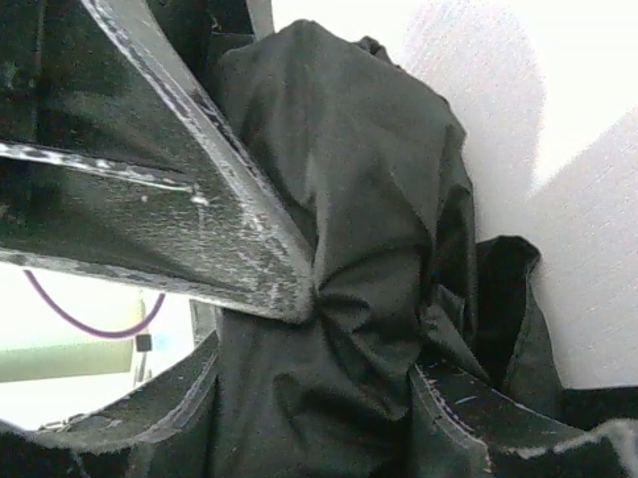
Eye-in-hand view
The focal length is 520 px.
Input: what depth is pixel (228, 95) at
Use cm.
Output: 12.1
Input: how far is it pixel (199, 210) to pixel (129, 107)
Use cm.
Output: 2.7
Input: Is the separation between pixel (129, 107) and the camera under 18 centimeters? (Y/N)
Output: Y.
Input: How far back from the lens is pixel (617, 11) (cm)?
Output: 10.7
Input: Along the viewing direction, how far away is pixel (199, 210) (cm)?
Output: 10.9
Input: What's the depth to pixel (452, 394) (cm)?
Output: 9.5
